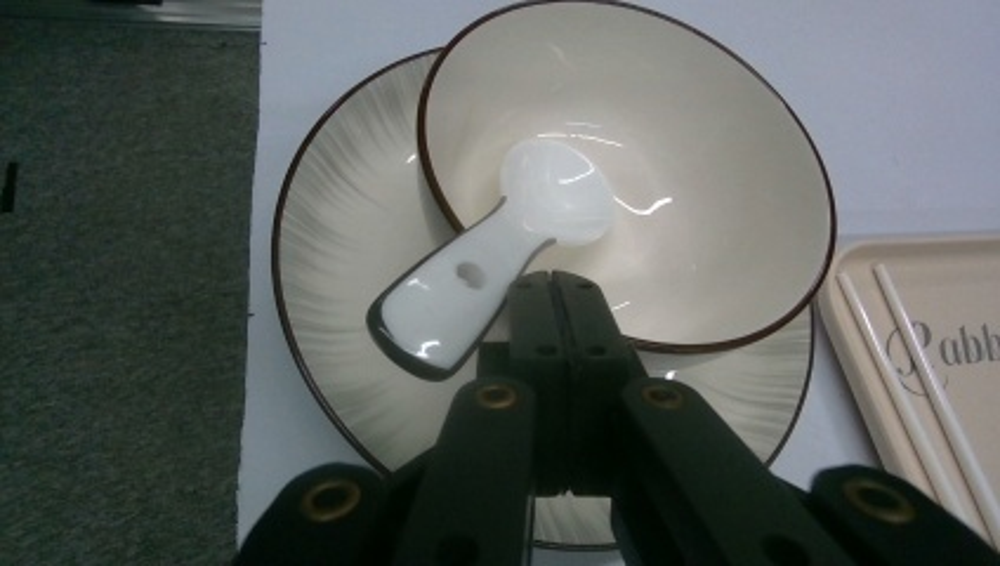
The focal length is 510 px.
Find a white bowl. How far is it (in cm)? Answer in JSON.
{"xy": [595, 76], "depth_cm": 18.2}
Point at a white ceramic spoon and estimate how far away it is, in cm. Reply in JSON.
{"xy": [543, 215], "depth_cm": 19.3}
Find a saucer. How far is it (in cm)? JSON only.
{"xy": [359, 218], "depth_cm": 17.6}
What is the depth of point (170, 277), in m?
0.835
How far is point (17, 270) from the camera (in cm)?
79.4
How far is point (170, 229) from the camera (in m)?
0.866
